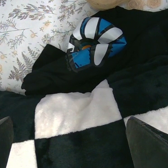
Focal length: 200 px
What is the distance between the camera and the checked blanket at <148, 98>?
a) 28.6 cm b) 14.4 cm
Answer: a)
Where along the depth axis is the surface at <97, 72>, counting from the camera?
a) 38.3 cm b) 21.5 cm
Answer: a)
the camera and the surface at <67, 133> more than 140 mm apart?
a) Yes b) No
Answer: a)
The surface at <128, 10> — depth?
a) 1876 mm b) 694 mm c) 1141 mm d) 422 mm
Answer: d)
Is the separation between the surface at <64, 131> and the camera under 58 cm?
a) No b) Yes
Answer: b)
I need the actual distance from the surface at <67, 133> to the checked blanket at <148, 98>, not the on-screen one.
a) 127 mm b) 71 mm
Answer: a)
